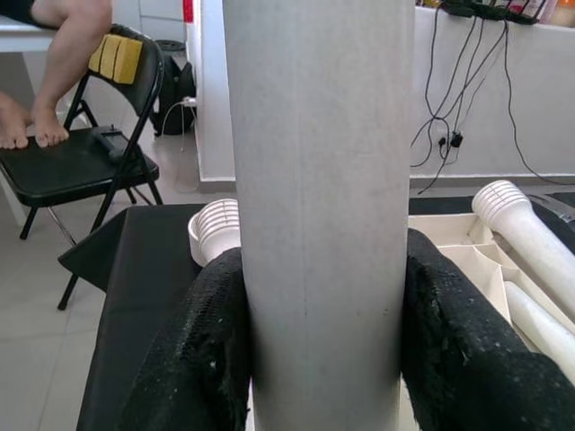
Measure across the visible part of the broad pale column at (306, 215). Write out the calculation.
Physical span ≈ 3.2 cm
Edge pixels: (241, 215), (406, 215)
Span in the image = 406 − 241 = 165 px
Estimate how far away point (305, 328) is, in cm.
6.8
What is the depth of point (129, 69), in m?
0.962
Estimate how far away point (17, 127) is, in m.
1.107
